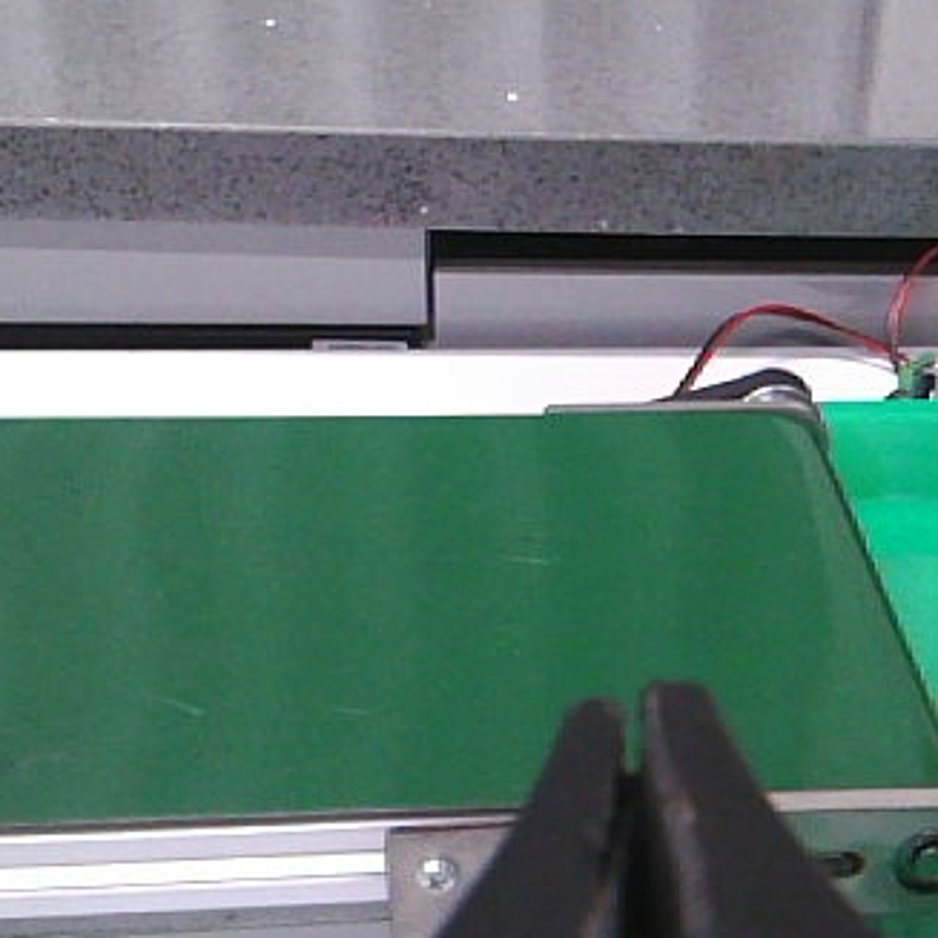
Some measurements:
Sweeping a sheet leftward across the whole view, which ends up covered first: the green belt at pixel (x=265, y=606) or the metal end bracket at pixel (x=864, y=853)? the metal end bracket
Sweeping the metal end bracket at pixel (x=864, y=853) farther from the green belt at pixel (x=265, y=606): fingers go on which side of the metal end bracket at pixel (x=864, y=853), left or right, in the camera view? left
